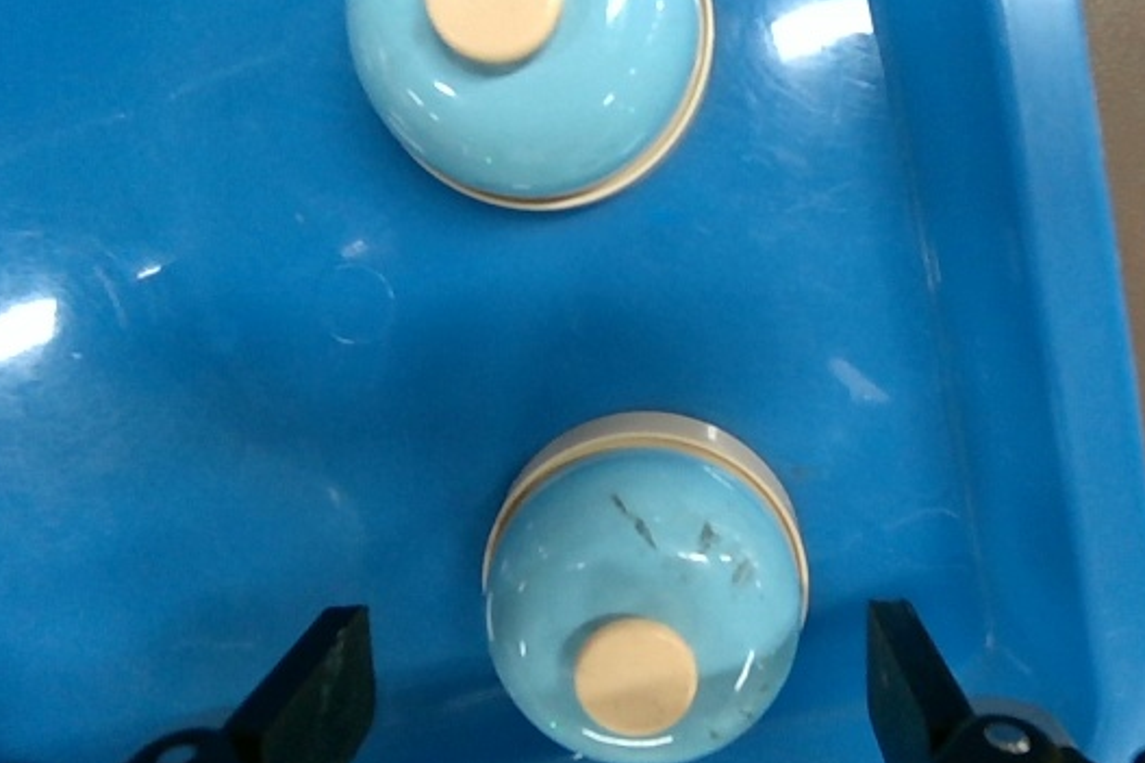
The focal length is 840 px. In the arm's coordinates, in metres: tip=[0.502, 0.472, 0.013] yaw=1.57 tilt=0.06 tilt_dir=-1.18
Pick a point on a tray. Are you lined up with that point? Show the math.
Tray: at (274, 364)
Going straight down, the gripper lands at: (618, 618)
Error right in the picture ≈ -0.071 m
Error up in the picture ≈ 0.048 m
Picture right, in the arm's axes = (cos(yaw), sin(yaw)) = (cos(1.57), sin(1.57)) = (0.001, 1.000)
Picture up, in the arm's axes = (-sin(yaw), cos(yaw)) = (-1.000, 0.001)
Move = error right · picture right + error up · picture up = -0.071 · (0.001, 1.000) + 0.048 · (-1.000, 0.001) = (-0.048, -0.071) m
New position = tip + move = (0.502, 0.472) + (-0.048, -0.071) = (0.454, 0.401) m
Length of the move = √((-0.048)² + (-0.071)²) = 0.086 m
Lined up (within 0.02 m)? 0.086 ≥ 0.02, so no
